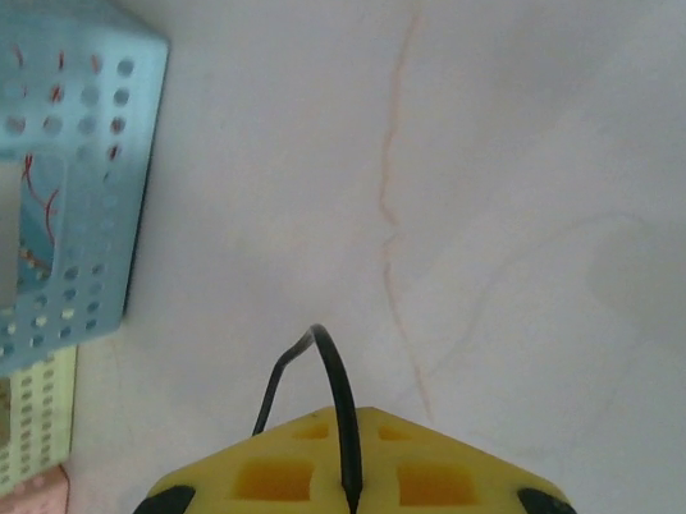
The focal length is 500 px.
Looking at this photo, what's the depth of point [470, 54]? Roughly 148 millimeters
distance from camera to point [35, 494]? Roughly 452 millimeters
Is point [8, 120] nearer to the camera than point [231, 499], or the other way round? Point [231, 499]
